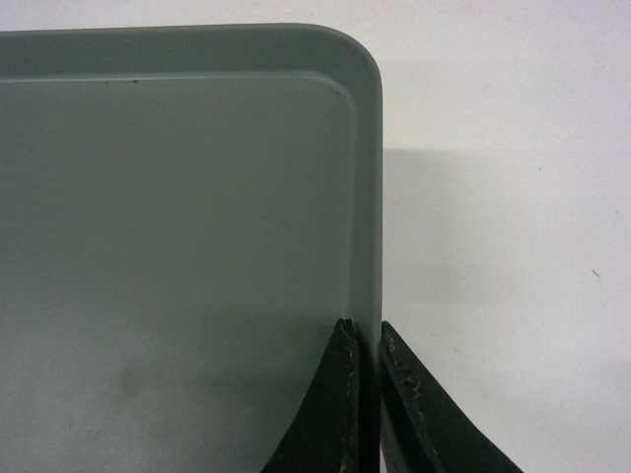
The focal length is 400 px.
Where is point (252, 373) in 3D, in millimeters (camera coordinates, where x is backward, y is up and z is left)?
(-104, -34, 18)

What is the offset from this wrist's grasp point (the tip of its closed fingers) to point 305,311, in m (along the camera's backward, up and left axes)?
(-0.010, 0.004, 0.014)

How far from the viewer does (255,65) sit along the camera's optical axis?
0.149 meters

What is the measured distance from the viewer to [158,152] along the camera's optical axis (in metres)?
0.142

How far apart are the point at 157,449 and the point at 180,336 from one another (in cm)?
2.8

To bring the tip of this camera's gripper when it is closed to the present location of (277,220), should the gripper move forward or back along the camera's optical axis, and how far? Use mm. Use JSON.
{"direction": "forward", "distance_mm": 24}

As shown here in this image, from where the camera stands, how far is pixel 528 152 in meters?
0.221

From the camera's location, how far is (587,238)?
0.636 ft

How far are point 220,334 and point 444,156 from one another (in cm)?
16.8

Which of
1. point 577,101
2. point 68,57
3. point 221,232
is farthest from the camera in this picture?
point 577,101

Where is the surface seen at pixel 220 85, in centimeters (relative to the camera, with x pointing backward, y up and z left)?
(-15.3, 6.1, 3.9)

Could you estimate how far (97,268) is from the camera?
121 millimetres

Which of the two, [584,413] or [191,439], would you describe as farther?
[584,413]

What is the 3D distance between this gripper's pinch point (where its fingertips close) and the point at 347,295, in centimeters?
1.3

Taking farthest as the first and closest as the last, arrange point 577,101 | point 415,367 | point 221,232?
point 577,101 > point 221,232 > point 415,367

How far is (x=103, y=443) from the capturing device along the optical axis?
0.099 metres

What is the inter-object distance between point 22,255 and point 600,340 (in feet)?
0.741

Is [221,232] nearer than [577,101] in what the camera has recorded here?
Yes

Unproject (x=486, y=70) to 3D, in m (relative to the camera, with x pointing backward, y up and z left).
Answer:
(-0.251, 0.110, -0.104)

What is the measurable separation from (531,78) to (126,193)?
242 mm

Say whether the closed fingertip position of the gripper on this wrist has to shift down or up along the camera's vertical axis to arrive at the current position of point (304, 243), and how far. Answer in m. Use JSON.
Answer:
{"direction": "up", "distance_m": 0.023}

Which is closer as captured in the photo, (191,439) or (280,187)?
(191,439)

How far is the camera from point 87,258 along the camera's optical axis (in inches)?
4.83

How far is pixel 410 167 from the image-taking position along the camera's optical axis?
0.222m

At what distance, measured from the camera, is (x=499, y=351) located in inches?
6.80

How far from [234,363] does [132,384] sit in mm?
28

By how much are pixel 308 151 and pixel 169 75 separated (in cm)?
6.9
